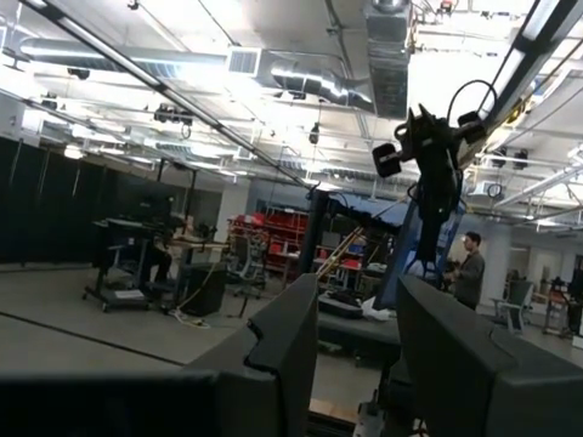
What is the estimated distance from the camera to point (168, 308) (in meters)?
4.238

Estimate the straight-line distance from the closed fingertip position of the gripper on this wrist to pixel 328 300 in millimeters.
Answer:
1208

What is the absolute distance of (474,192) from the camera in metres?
4.991

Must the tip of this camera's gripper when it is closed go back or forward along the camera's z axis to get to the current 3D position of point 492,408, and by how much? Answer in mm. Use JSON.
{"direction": "back", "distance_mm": 53}

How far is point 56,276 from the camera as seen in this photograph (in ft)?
16.221

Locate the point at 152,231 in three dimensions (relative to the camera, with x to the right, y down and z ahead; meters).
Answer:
(-1.461, 0.137, 4.287)

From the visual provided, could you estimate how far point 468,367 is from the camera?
6.2cm

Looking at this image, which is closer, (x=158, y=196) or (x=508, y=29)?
(x=508, y=29)

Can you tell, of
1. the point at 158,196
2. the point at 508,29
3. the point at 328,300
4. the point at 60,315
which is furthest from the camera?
the point at 158,196

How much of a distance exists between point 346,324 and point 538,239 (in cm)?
488.8

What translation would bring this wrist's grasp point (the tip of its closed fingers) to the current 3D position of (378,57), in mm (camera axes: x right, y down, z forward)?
(667, -1285, 2943)

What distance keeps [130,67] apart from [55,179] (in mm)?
1803

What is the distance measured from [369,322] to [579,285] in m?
4.974

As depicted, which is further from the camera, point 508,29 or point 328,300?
point 508,29

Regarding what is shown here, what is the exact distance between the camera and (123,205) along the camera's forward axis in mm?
4484

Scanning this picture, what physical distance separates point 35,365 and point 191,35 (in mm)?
3092

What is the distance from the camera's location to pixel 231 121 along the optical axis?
17.373ft

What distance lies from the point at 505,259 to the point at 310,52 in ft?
11.515

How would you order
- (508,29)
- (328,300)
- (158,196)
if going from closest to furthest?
(328,300), (508,29), (158,196)

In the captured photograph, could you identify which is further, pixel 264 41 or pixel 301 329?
pixel 264 41

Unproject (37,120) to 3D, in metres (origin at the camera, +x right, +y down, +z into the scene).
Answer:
(-3.186, -1.229, 5.185)

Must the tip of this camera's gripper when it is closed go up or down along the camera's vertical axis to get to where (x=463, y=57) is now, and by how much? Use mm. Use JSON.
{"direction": "up", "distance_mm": 1379}

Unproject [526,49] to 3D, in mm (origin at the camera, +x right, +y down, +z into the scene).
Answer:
(1241, -896, 1976)

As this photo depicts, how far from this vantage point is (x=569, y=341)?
15.227 ft

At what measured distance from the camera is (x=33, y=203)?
15.587ft

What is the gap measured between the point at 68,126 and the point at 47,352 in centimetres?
369.0

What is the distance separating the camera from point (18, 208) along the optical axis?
4653 mm
